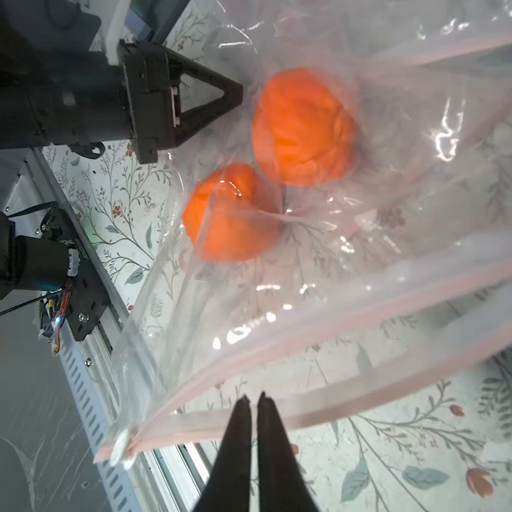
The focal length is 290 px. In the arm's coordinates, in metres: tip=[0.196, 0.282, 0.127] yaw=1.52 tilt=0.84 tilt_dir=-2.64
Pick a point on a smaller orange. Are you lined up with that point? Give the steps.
Smaller orange: at (242, 231)
Where the gripper would land if lowered vertically: (347, 369)
Error right in the picture ≈ -0.059 m
Error up in the picture ≈ 0.087 m
Picture right, in the arm's axes = (cos(yaw), sin(yaw)) = (cos(1.52), sin(1.52)) = (0.051, 0.999)
Picture up, in the arm's axes = (-sin(yaw), cos(yaw)) = (-0.999, 0.051)
Move = error right × picture right + error up × picture up = -0.059 × (0.051, 0.999) + 0.087 × (-0.999, 0.051) = (-0.090, -0.055) m
Target = tip + move = (0.196, 0.282) + (-0.090, -0.055) = (0.106, 0.227) m
Distance to move = √((-0.090)² + (-0.055)²) = 0.105 m
Lined up (within 0.02 m)? 0.105 ≥ 0.02, so no
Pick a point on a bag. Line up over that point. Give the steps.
Bag: at (506, 190)
Where the gripper would land if lowered vertically: (347, 369)
Error right in the picture ≈ 0.097 m
Error up in the picture ≈ 0.098 m
Picture right, in the arm's axes = (cos(yaw), sin(yaw)) = (cos(1.52), sin(1.52)) = (0.051, 0.999)
Picture up, in the arm's axes = (-sin(yaw), cos(yaw)) = (-0.999, 0.051)
Move = error right × picture right + error up × picture up = 0.097 × (0.051, 0.999) + 0.098 × (-0.999, 0.051) = (-0.093, 0.102) m
Target = tip + move = (0.196, 0.282) + (-0.093, 0.102) = (0.103, 0.384) m
Distance to move = √((-0.093)² + 0.102²) = 0.138 m
Lined up already (within 0.02 m)? 0.138 ≥ 0.02, so no
